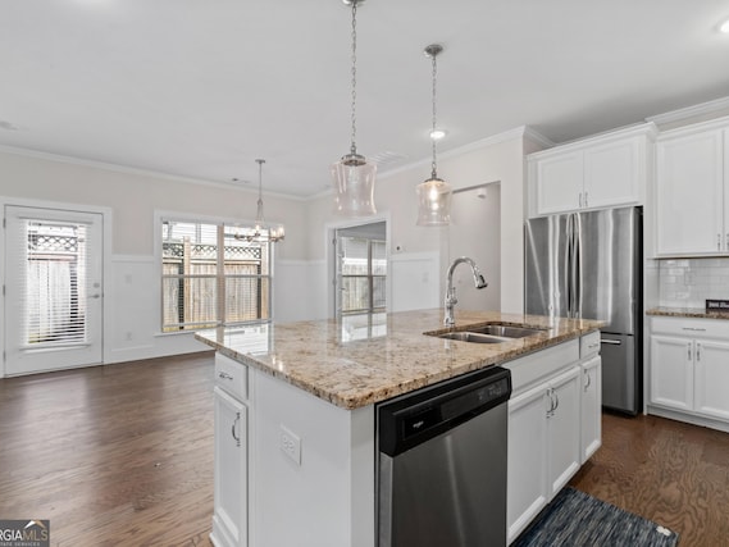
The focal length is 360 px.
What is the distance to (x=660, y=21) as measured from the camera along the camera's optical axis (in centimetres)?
212

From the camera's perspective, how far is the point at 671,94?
300 cm

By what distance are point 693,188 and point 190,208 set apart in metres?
6.24

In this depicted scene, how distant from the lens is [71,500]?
2048 mm

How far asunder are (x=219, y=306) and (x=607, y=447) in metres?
5.57

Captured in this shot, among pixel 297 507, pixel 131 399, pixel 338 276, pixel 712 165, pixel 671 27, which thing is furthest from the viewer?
pixel 338 276

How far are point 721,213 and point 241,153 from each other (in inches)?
192

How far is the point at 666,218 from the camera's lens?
3102 millimetres

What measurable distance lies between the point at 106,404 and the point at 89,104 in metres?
2.74

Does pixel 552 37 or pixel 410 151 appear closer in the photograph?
pixel 552 37

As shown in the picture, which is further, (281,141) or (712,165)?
(281,141)

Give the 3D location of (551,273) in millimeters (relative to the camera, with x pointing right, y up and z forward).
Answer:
(1827, -1, 3485)

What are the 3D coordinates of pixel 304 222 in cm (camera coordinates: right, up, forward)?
(-118, 101, 724)

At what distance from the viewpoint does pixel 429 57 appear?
2.53 meters

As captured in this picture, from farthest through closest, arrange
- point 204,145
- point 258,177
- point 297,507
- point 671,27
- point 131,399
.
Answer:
1. point 258,177
2. point 204,145
3. point 131,399
4. point 671,27
5. point 297,507

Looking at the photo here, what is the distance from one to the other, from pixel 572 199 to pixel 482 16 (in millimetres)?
2067

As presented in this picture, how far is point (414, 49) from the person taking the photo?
2456 mm

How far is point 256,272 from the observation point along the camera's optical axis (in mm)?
6645

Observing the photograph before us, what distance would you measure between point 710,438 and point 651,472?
917 mm

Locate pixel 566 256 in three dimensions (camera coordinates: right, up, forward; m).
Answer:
(1.92, 0.16, 3.38)

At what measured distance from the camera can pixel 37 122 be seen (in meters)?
3.77

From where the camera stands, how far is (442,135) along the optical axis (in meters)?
3.94

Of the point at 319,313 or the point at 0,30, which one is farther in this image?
the point at 319,313
